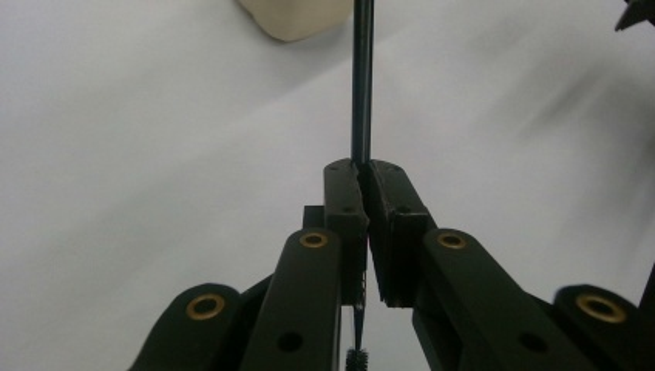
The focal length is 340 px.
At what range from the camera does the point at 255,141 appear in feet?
0.688

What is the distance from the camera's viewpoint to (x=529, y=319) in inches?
2.08

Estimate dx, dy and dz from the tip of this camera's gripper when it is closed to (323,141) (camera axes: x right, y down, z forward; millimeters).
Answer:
(-13, -31, 111)

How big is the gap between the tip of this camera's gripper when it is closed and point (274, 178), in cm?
10.2

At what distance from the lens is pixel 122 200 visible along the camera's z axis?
17.7 cm

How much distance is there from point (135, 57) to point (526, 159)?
291 mm

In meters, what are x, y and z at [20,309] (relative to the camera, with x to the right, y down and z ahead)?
(-0.137, 0.056, 0.149)

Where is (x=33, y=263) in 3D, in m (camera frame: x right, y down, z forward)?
(-0.139, 0.037, 0.157)

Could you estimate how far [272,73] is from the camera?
232 millimetres

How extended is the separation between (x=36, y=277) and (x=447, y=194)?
0.236 m

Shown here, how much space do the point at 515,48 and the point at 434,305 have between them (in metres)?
0.324

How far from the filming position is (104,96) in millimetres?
194

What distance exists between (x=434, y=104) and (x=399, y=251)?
0.686 ft

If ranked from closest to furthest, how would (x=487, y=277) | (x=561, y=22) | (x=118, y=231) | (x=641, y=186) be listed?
(x=487, y=277)
(x=118, y=231)
(x=641, y=186)
(x=561, y=22)

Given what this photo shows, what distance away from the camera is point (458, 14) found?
12.14 inches

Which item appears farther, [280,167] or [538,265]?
[538,265]

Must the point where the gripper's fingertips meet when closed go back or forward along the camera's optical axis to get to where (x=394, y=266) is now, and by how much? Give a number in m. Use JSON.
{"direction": "back", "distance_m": 0.031}

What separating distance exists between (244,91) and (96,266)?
0.428 feet

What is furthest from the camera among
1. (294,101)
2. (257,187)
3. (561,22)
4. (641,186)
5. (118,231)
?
(561,22)

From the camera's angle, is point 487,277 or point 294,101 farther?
point 294,101

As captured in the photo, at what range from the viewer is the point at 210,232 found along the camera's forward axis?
0.183 m

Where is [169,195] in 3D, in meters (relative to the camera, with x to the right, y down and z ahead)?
(-0.087, 0.005, 0.184)

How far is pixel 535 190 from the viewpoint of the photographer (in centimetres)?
25.7

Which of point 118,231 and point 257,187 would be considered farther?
point 257,187

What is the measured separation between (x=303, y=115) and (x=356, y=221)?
15.9 cm

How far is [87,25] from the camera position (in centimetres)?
20.8

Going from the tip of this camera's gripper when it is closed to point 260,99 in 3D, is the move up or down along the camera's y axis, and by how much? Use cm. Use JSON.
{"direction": "up", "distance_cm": 5.9}
